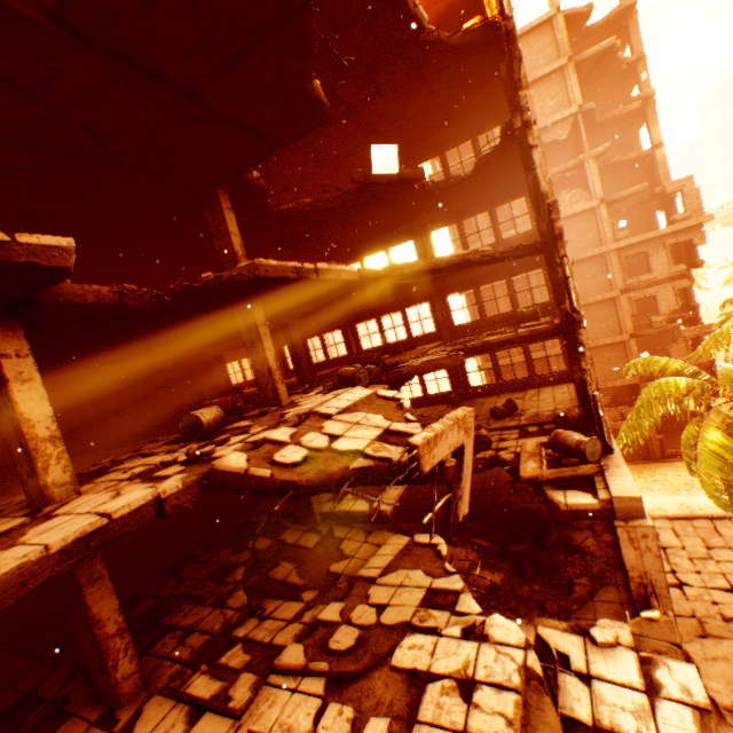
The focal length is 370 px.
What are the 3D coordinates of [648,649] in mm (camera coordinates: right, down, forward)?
(3493, 3508, 4535)

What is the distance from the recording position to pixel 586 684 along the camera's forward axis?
4.21 meters

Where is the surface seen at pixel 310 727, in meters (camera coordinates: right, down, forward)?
(-0.65, 4.20, 4.26)

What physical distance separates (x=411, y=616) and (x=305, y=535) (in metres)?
4.40

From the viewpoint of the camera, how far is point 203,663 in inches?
221

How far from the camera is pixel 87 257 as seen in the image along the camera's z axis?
10.9m

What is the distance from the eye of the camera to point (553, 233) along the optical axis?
23.9 feet

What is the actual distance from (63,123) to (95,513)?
6035 millimetres

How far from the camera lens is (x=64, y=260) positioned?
13.2 ft

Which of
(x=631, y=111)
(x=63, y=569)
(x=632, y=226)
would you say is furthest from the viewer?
(x=632, y=226)

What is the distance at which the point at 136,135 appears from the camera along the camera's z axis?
21.5 ft

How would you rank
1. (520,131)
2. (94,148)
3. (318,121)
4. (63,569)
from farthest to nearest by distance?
(520,131) → (318,121) → (94,148) → (63,569)

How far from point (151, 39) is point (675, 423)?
131 ft

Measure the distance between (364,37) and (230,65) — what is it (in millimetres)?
5312

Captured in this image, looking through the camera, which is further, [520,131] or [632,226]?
[632,226]

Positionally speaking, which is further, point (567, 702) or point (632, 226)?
point (632, 226)

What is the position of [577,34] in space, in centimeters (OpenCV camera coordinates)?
(1510, -2369, 2619)

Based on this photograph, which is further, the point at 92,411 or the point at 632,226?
the point at 632,226

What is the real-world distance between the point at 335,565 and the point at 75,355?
8234 mm

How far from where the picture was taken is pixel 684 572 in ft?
52.3

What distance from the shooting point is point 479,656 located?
4.53 meters

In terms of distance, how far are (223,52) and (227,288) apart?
354cm

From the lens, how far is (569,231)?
25.8 m
